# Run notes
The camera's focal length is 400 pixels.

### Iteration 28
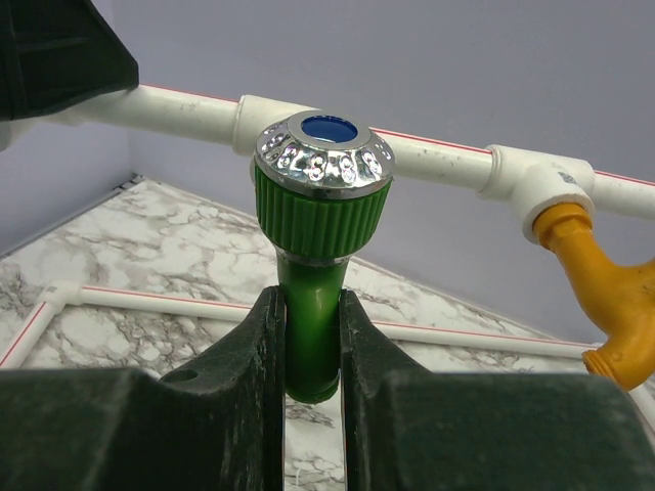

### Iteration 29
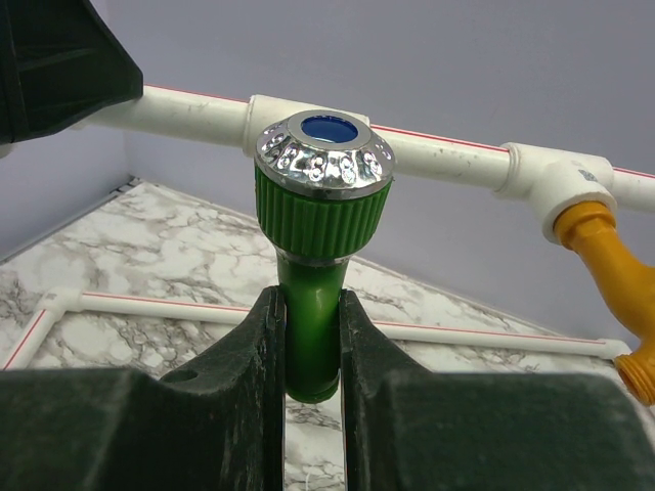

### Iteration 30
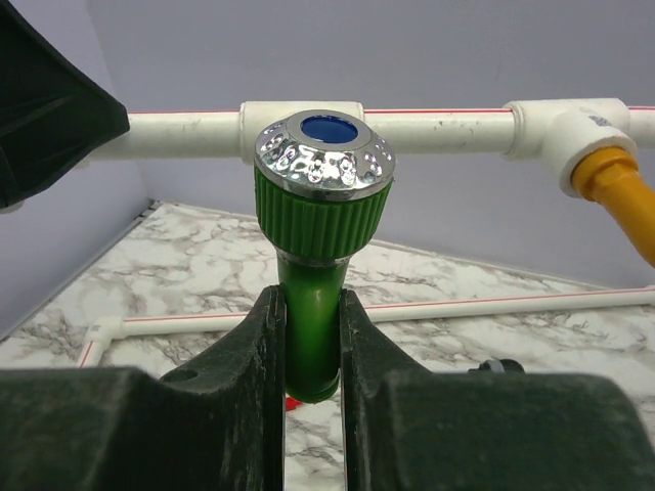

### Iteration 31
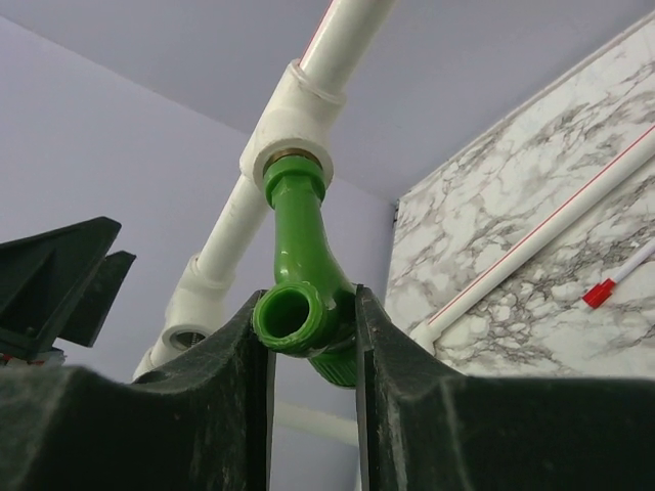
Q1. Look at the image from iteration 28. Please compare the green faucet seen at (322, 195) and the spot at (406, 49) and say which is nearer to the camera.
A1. The green faucet seen at (322, 195).

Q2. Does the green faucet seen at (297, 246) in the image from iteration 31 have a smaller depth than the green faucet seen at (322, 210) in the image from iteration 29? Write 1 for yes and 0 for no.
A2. 0

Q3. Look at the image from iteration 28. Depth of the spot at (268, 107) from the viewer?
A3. 212 mm.

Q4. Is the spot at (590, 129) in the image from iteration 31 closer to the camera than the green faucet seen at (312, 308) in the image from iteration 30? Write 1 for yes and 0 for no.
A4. 0

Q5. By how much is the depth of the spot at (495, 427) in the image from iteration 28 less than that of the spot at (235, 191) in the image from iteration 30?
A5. 777 mm.

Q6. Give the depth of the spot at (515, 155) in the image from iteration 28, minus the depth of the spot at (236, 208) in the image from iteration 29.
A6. -587 mm.

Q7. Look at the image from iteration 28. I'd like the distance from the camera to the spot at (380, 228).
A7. 736 mm.

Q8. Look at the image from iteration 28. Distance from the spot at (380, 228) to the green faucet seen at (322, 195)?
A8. 646 mm.

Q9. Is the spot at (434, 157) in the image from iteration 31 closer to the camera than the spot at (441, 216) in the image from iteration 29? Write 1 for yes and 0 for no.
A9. 0

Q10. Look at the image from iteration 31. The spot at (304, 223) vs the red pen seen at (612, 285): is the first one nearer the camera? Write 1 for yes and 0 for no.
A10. 1

